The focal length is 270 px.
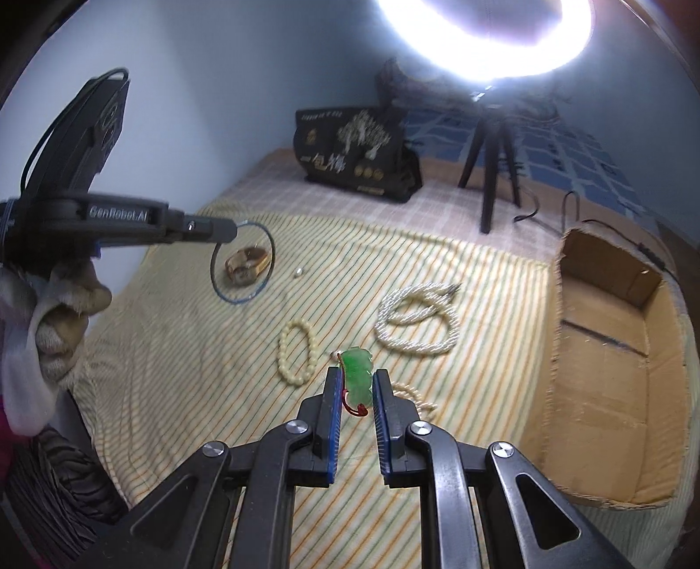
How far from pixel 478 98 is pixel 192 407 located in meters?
0.49

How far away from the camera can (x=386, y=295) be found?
0.920 ft

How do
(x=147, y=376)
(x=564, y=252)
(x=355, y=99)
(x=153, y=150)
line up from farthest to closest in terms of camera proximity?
(x=355, y=99) > (x=153, y=150) > (x=147, y=376) > (x=564, y=252)

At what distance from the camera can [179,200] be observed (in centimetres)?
47.7

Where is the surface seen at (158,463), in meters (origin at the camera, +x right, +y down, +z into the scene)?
(-0.201, 0.180, 0.182)

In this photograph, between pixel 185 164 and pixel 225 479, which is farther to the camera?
pixel 185 164

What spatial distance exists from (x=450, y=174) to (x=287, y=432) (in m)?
0.50

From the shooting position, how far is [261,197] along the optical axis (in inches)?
19.43

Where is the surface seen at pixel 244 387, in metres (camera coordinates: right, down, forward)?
(-0.102, 0.097, 0.234)

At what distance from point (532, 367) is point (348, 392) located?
0.598 ft

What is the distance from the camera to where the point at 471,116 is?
0.83m

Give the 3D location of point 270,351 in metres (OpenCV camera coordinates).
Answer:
(-0.080, 0.066, 0.258)

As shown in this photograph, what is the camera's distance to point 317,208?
0.42m

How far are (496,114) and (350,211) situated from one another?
25.8 cm

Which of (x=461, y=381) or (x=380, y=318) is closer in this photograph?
(x=461, y=381)

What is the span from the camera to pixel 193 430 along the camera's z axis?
20.8cm

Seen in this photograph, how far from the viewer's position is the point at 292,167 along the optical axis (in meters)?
0.57

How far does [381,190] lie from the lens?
0.41 m

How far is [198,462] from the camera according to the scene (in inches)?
2.20

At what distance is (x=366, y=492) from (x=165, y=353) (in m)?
0.28

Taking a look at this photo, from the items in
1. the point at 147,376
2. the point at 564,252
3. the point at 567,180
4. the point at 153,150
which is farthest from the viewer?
the point at 567,180

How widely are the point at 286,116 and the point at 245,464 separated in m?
0.80

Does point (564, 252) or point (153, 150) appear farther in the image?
point (153, 150)
